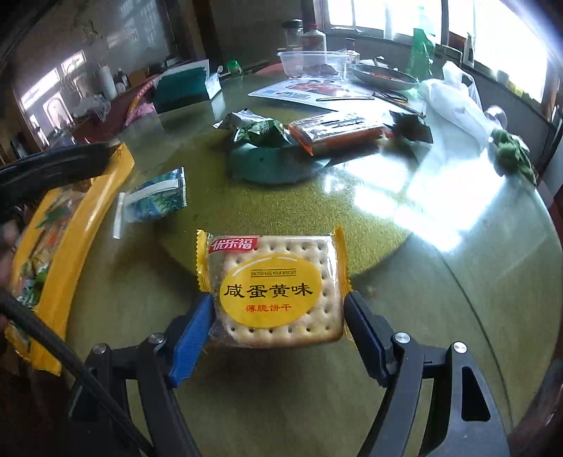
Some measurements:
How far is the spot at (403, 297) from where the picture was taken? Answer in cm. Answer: 14.5 cm
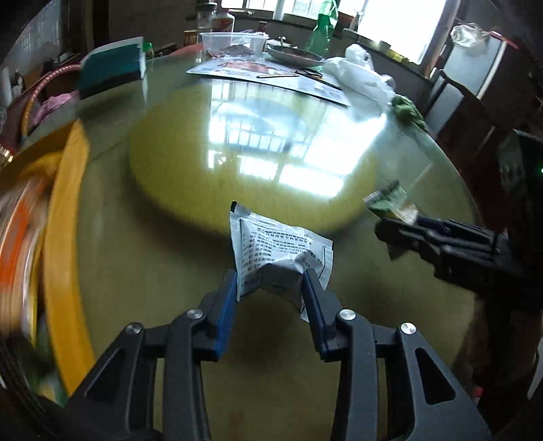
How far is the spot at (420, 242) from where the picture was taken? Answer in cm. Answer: 11.1 cm
